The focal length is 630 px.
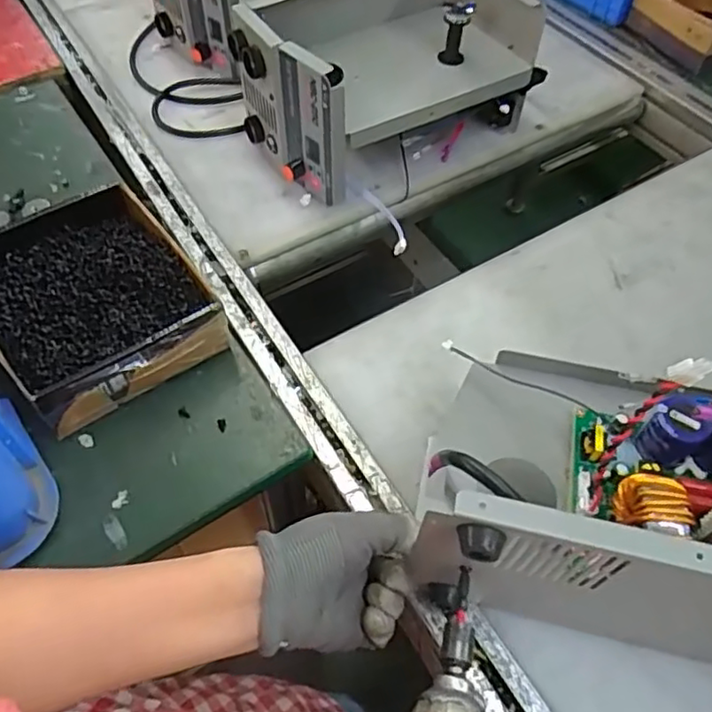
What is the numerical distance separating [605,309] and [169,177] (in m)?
0.49

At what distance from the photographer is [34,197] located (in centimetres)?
67.1

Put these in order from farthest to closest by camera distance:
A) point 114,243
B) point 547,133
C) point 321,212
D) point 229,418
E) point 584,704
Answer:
point 547,133 > point 321,212 > point 114,243 > point 229,418 > point 584,704

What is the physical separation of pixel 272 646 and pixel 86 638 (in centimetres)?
10.0

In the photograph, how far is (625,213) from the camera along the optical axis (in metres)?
0.69

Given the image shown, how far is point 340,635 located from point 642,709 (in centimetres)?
21.9

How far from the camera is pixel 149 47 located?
0.85 m

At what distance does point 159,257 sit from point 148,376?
11.7 cm

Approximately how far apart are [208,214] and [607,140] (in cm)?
130.1

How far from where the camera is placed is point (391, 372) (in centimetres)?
57.6

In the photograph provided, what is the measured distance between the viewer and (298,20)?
67.3 cm

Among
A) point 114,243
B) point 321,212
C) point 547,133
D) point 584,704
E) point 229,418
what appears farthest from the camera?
point 547,133

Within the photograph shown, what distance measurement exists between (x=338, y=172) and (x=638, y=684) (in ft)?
1.80

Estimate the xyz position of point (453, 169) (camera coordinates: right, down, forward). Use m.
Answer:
(0.115, -0.219, 0.740)

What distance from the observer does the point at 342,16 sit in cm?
70.0

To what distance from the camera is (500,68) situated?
68.8cm

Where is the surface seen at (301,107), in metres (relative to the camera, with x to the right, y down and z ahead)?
(-0.054, -0.247, 0.618)

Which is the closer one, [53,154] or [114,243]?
[114,243]

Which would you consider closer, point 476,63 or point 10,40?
point 476,63

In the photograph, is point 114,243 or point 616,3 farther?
point 616,3

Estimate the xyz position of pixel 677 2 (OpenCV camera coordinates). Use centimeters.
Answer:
(42.3, -46.6, 83.3)

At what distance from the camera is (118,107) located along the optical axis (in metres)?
0.77

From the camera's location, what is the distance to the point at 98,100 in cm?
78.4
